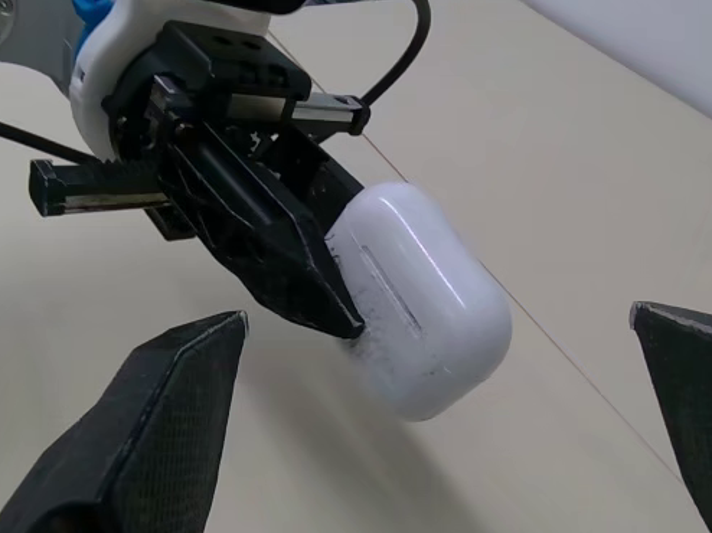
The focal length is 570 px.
Prompt: Estimate depth: the case seen at [415, 300]. Use inches. A rough figure will do.
Response: Roughly 4 inches.

Prompt: How far is it from the case seen at [415, 300] over to the spot at pixel [503, 470] in inches? A rough figure will do.
Response: They're about 8 inches apart.

Prompt: Give me the depth of the spot at pixel [616, 36]. Use inches. A rough figure will do.
Response: Estimated at 28 inches.

Prompt: Which is the far one, the spot at pixel [320, 323] or the spot at pixel [215, 336]?
Response: Farther: the spot at pixel [320, 323]

Prompt: Which one's nearer, the spot at pixel [111, 111] or the spot at pixel [503, 470]?
Response: The spot at pixel [111, 111], it seems.

